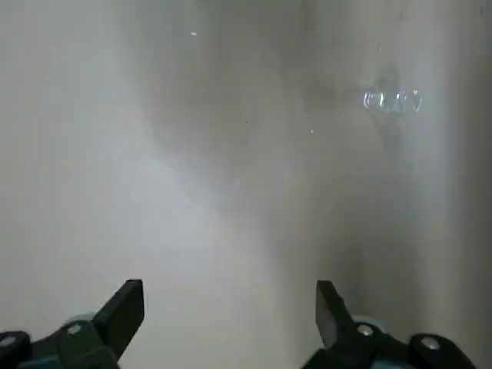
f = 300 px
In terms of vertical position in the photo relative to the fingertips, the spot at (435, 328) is further down.
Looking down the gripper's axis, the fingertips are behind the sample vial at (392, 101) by 24.1 cm.
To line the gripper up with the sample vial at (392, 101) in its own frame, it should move 18.8 cm right and 13.3 cm up.
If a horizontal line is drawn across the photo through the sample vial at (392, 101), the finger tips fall below it.
